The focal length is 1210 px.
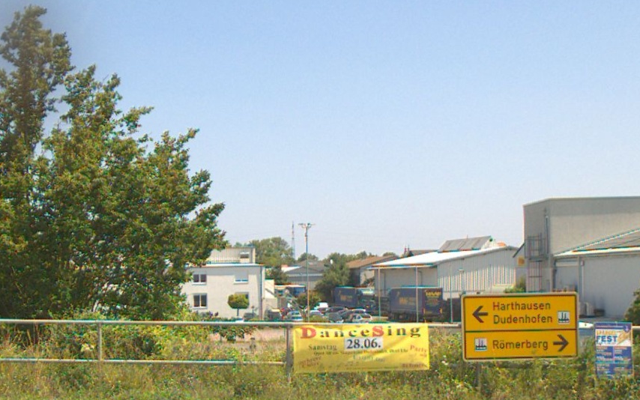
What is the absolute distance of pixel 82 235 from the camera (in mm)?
20949

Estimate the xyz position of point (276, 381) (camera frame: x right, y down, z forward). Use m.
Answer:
(-0.68, 2.69, 18.69)

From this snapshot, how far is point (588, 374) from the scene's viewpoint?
19.2m

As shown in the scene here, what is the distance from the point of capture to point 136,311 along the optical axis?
74.3ft

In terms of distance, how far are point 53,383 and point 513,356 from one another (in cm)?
727

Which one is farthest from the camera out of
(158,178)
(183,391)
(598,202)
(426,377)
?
(598,202)

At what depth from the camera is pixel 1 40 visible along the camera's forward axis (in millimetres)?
22314

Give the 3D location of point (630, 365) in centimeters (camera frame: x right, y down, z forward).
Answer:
(488, 250, 1932)

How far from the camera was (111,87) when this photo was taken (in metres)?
24.7

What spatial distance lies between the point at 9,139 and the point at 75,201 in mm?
2579

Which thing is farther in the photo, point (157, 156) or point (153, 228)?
point (157, 156)

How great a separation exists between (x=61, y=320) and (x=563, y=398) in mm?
7752

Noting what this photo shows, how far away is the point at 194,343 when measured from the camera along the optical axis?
19508mm

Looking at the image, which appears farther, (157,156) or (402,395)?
(157,156)

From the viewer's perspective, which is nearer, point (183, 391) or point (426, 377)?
point (426, 377)

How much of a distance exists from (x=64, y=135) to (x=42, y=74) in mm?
1114

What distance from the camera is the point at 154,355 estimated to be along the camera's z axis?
19.9 meters

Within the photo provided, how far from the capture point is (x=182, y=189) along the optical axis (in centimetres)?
2313

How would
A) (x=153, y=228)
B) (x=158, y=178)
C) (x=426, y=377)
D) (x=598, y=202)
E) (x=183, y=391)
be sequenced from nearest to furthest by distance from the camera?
1. (x=426, y=377)
2. (x=183, y=391)
3. (x=153, y=228)
4. (x=158, y=178)
5. (x=598, y=202)

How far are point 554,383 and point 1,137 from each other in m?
11.0

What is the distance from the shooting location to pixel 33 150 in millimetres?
22527

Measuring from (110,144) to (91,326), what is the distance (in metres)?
5.70

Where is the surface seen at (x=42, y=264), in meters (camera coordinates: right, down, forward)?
(-4.92, 1.08, 21.17)
